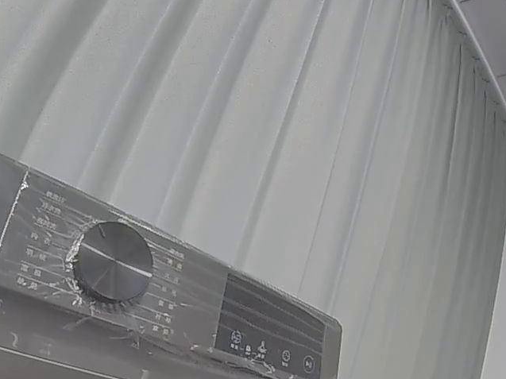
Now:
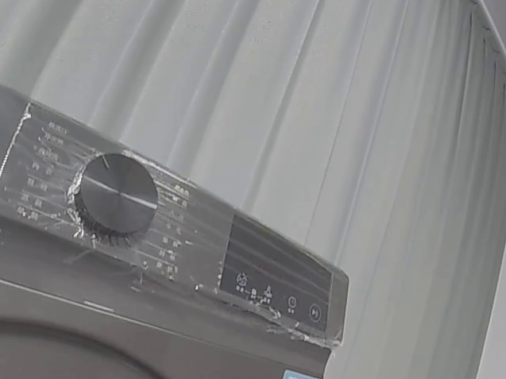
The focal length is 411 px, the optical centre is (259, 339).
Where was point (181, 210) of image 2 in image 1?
[176, 272]
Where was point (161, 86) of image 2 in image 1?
[157, 128]
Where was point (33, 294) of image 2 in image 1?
[34, 360]
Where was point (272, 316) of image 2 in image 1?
[266, 371]
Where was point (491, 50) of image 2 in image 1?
[481, 80]
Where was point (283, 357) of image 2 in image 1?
out of view
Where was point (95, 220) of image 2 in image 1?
[92, 288]
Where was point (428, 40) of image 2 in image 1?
[419, 74]
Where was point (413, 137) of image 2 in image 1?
[406, 171]
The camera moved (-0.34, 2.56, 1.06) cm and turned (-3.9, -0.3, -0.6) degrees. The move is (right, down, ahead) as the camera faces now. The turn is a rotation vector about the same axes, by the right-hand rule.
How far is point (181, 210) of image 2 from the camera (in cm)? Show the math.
Match in image 1: (176, 272)
Lens distortion: too large to triangulate
Depth: about 32.0 cm
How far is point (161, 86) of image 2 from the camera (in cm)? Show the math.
Match in image 1: (157, 128)
Lens distortion: too large to triangulate
Depth: about 82.6 cm
